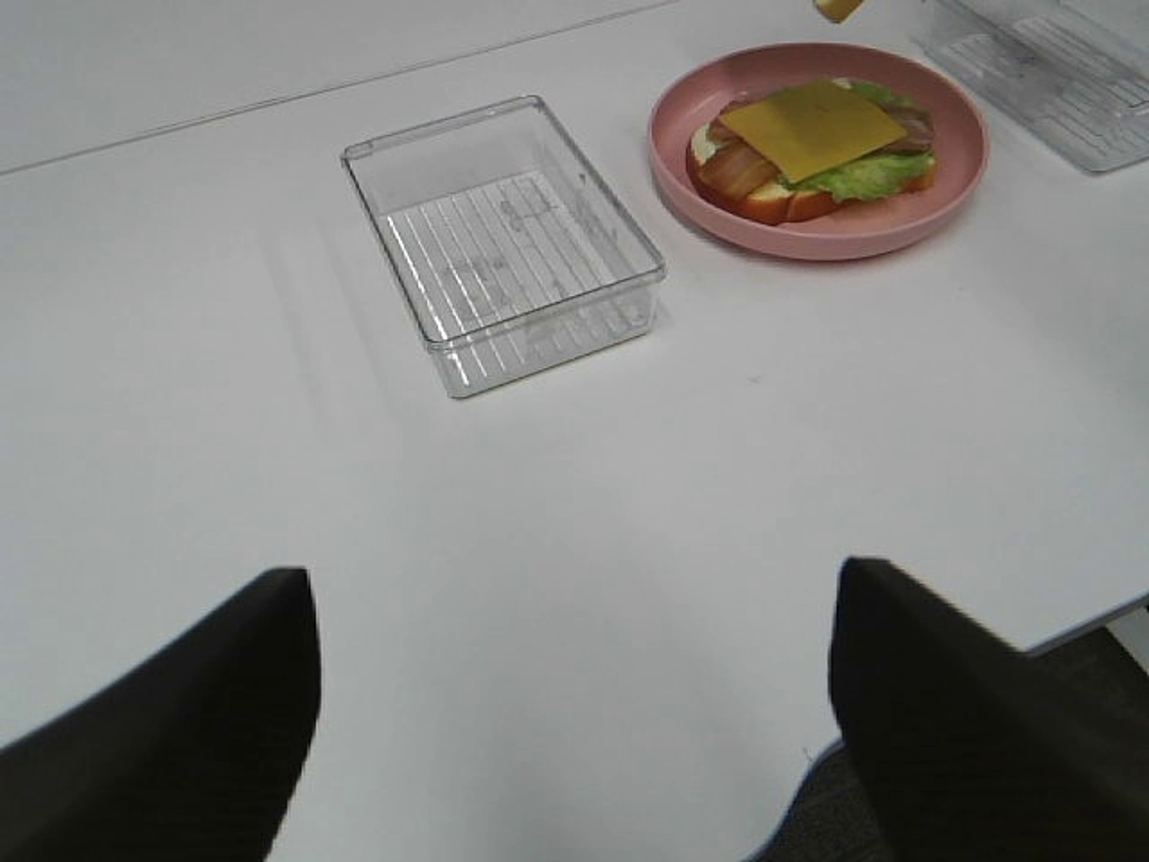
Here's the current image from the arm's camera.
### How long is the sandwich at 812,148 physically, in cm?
15.5 cm, roughly.

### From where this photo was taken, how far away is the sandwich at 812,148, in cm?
Close to 54.2 cm.

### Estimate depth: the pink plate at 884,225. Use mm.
I'd estimate 535 mm.

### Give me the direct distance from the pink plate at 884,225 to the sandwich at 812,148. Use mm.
That's roughly 64 mm.

